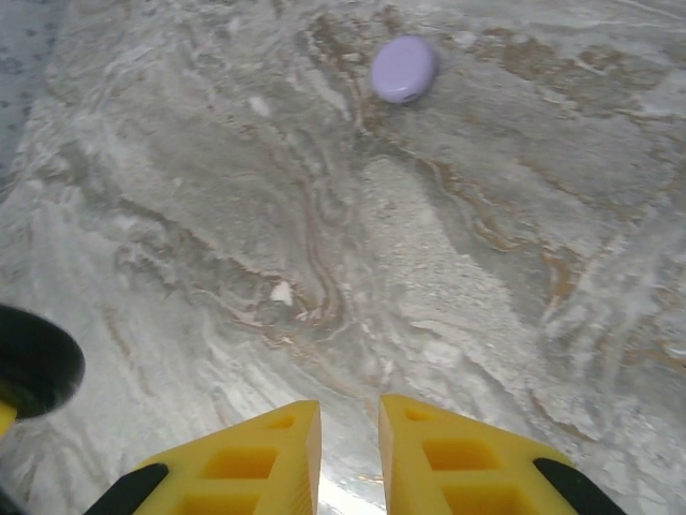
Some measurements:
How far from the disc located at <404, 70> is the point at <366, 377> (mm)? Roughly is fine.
It comes to 220 mm.

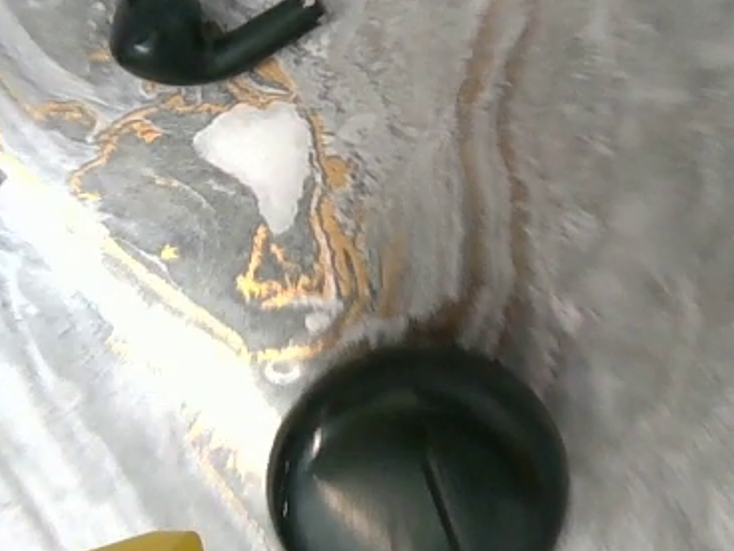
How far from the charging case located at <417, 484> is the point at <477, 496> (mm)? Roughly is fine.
It comes to 9 mm.

